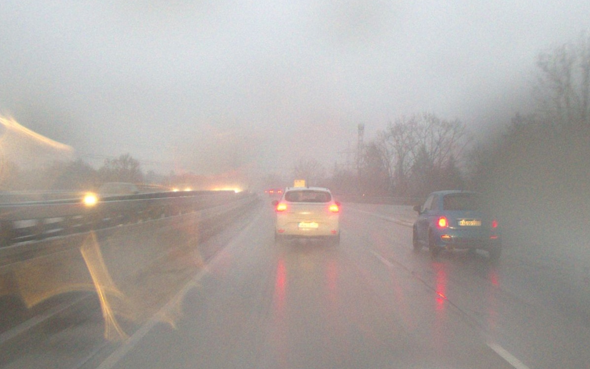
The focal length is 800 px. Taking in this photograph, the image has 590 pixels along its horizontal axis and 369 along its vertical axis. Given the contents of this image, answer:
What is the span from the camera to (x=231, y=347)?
781 centimetres

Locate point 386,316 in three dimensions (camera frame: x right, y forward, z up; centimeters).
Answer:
(107, 928, -148)

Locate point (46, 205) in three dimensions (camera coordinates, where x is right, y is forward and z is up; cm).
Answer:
(-367, 1190, -29)

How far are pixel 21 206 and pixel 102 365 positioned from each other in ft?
14.7

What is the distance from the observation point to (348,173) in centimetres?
1966

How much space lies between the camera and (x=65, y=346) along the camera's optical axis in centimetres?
782

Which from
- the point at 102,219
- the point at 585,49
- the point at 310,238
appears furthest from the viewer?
the point at 585,49

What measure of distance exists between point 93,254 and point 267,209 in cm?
620

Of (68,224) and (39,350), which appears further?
(68,224)

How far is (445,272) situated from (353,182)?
3.80 metres

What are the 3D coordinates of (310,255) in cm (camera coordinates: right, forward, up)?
(38, 1950, -165)

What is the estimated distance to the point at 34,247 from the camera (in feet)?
32.6

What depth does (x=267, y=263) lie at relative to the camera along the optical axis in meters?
19.5

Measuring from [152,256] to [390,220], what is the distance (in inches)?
200

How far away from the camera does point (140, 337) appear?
26.6 feet

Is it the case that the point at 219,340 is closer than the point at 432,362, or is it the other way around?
the point at 432,362

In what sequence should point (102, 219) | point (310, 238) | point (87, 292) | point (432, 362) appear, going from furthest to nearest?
point (310, 238) → point (102, 219) → point (87, 292) → point (432, 362)

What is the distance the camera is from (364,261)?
1939 cm

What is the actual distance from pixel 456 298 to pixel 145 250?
6.71 meters

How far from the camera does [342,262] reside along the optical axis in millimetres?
19576

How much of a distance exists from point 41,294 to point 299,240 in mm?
10055

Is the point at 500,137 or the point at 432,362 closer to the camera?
the point at 432,362

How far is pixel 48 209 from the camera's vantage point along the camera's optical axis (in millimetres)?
11116
